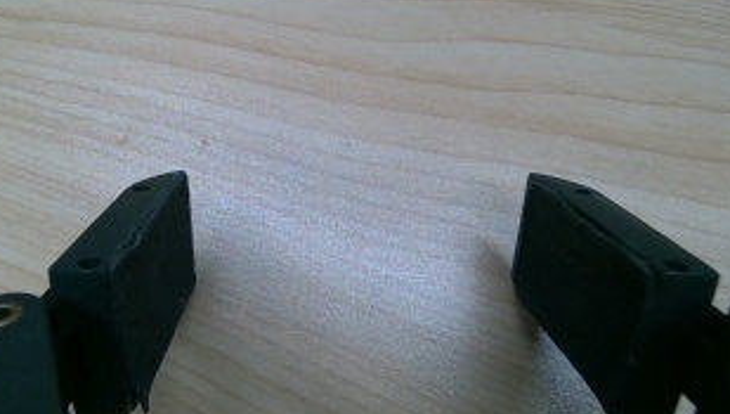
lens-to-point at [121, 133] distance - 11.7 centimetres
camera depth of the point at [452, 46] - 13.9 centimetres
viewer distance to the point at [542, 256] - 8.8 centimetres
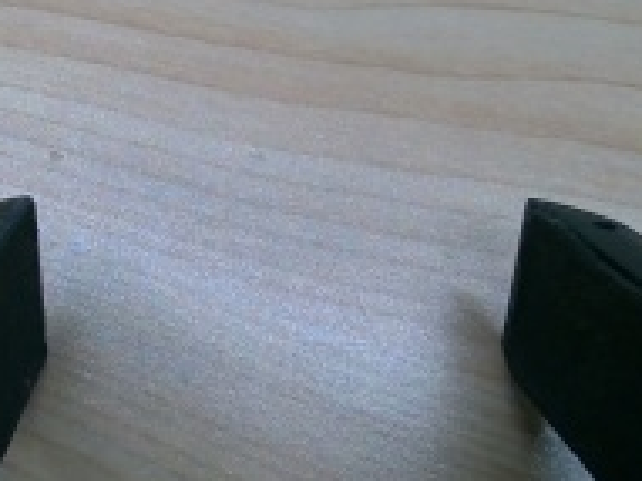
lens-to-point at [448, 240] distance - 11.9 centimetres
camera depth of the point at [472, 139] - 12.9 centimetres
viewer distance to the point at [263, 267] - 11.2 centimetres
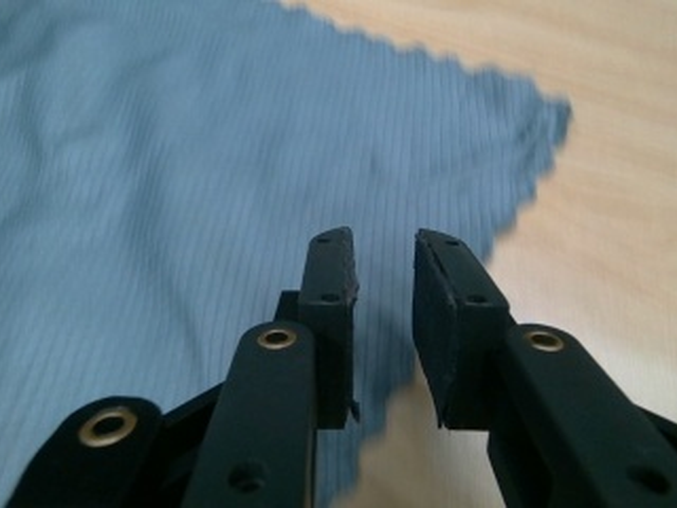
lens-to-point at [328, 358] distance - 7.7 centimetres
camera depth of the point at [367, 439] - 10.6 centimetres
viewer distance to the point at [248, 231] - 13.5 centimetres
